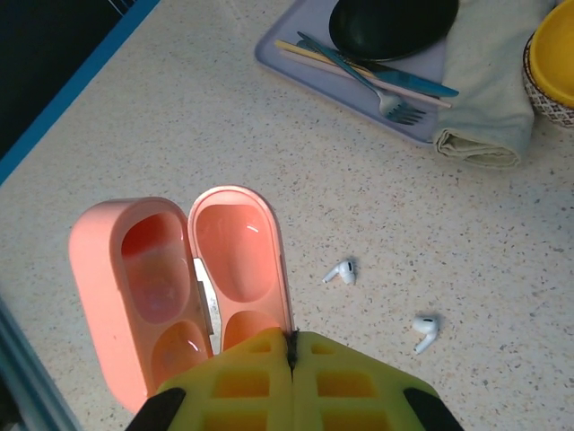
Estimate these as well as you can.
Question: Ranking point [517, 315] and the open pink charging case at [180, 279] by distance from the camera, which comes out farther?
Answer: point [517, 315]

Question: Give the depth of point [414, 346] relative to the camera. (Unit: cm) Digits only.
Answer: 30.5

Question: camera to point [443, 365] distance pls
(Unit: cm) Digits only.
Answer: 29.3

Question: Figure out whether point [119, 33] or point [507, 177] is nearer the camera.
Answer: point [507, 177]

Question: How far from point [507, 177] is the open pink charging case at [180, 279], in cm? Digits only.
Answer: 34.3

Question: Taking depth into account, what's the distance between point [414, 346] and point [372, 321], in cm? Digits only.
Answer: 4.1

